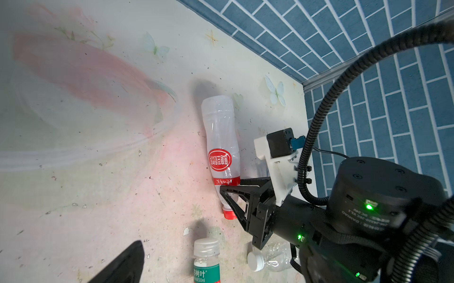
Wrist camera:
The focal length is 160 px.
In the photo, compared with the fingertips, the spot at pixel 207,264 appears lower.
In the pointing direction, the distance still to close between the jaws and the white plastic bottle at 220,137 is 7.2 in.
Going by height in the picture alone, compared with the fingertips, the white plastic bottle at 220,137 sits higher.
